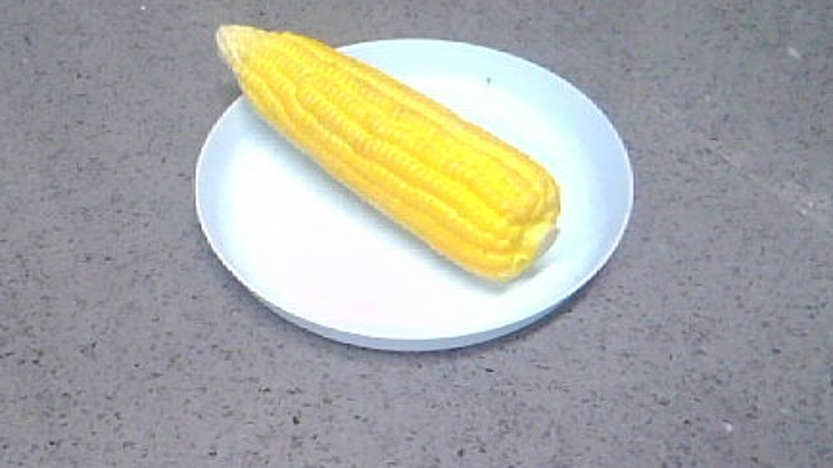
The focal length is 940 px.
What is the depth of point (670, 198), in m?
0.412
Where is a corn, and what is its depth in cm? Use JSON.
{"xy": [463, 190], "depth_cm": 35.7}
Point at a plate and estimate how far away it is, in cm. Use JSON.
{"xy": [309, 248], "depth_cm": 39.8}
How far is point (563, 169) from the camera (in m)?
0.419
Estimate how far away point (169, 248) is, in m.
0.408
